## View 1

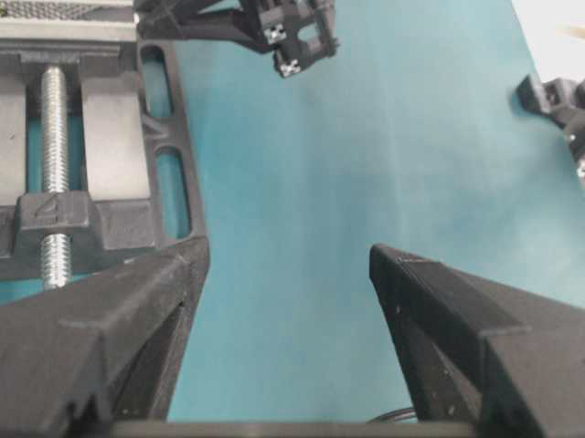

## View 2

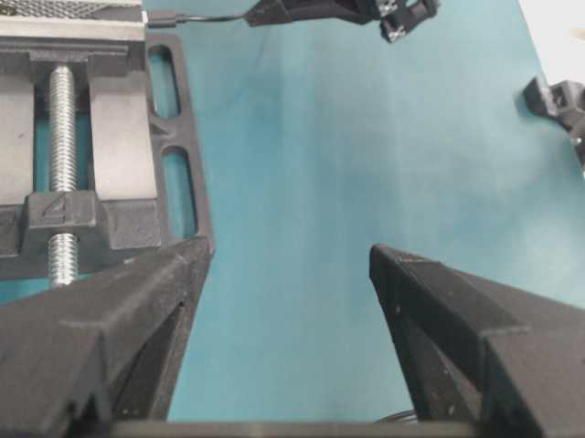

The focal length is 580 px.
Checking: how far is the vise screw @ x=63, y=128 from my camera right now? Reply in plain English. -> The picture puts the vise screw @ x=63, y=128 at a depth of 12.7 inches.
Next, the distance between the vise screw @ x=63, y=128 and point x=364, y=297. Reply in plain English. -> The vise screw @ x=63, y=128 and point x=364, y=297 sit about 8.1 inches from each other.
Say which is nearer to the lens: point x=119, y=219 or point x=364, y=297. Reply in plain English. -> Comparing point x=119, y=219 with point x=364, y=297, the nearer to the camera is point x=119, y=219.
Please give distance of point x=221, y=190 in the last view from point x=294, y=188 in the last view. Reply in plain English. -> The segment joining point x=221, y=190 in the last view and point x=294, y=188 in the last view has a length of 2.0 inches.
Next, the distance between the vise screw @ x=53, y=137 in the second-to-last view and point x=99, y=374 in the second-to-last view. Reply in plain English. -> The distance of the vise screw @ x=53, y=137 in the second-to-last view from point x=99, y=374 in the second-to-last view is about 10.2 inches.
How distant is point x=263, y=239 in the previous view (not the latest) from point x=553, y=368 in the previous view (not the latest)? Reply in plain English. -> The segment joining point x=553, y=368 in the previous view (not the latest) and point x=263, y=239 in the previous view (not the latest) has a length of 11.4 inches.
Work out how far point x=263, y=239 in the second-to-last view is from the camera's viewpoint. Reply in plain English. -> The distance between the lens and point x=263, y=239 in the second-to-last view is 14.8 inches.
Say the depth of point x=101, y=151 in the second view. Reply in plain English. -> Measured from the camera, point x=101, y=151 in the second view is 13.4 inches away.
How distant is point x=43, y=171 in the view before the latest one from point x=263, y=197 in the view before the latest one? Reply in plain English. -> As the crow flies, point x=263, y=197 in the view before the latest one to point x=43, y=171 in the view before the latest one is 5.6 inches.
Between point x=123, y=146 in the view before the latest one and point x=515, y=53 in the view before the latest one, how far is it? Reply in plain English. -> Measured point to point, point x=515, y=53 in the view before the latest one and point x=123, y=146 in the view before the latest one are 15.2 inches apart.
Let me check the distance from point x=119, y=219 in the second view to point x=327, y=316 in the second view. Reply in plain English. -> The real-world distance between point x=119, y=219 in the second view and point x=327, y=316 in the second view is approximately 5.4 inches.
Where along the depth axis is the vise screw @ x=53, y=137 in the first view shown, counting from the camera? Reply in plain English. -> The vise screw @ x=53, y=137 in the first view shown appears at a camera distance of 12.5 inches.
